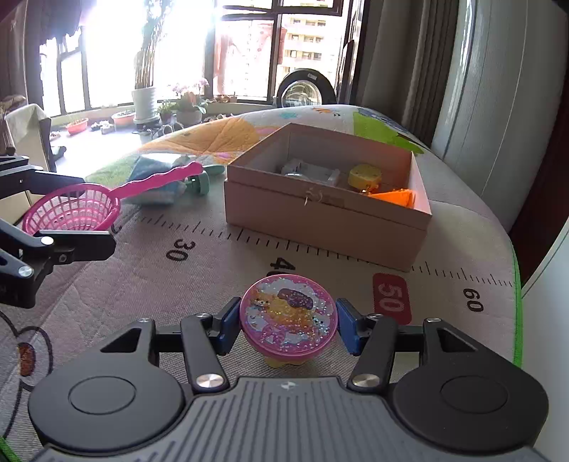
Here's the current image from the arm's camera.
<question>Tell me the distance between the camera and the desk at pixel (149, 281). Give it in centimeters. No need to be exact. Spell it out.</question>
<answer>twenty-one centimetres</answer>
<question>Distance of the scoop at pixel (76, 210) from the lens (centimeters)? No need to be exact. Spell it out.</question>
<answer>fourteen centimetres</answer>
<question>So how far is the desk at pixel (149, 281) from the yellow toy at pixel (365, 176) (centimeters)? No need to be exact. Spell it out.</question>
<answer>twenty-nine centimetres</answer>
<question>What's the z-distance of the yellow toy at pixel (365, 176) from the camera (centimeters)? No need to be exact. Spell it out.</question>
<answer>thirty-five centimetres</answer>
<question>How far is the open pink cardboard box at pixel (320, 217) from where the picture was taken (centimeters)? No need to be exact. Spell it out.</question>
<answer>twenty-four centimetres</answer>
